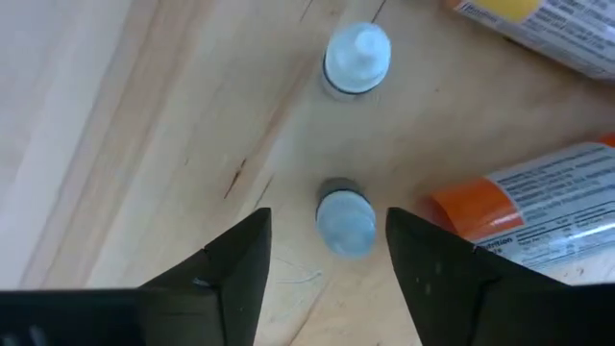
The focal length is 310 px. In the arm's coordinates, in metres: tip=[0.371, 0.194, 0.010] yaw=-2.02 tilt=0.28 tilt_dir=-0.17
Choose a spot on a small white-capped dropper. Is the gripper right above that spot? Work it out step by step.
Small white-capped dropper: at (346, 216)
Where the gripper would land: (337, 226)
Gap right in the picture: about 0.001 m
Gap up in the picture: about 0.008 m
Picture right, in the arm's axes = (cos(yaw), sin(yaw)) = (cos(-2.02), sin(-2.02)) = (-0.434, -0.901)
Picture up, in the arm's axes = (-sin(yaw), cos(yaw)) = (0.901, -0.434)
Move = gap right * picture right + gap up * picture up = 0.001 * (-0.434, -0.901) + 0.008 * (0.901, -0.434) = (0.007, -0.004) m
New position = tip + move = (0.371, 0.194) + (0.007, -0.004) = (0.378, 0.190) m
Length of the move = sqrt(0.007^2 + (-0.004)^2) = 0.008 m
Lined up (within 0.02 m)? 0.008 < 0.02, so yes
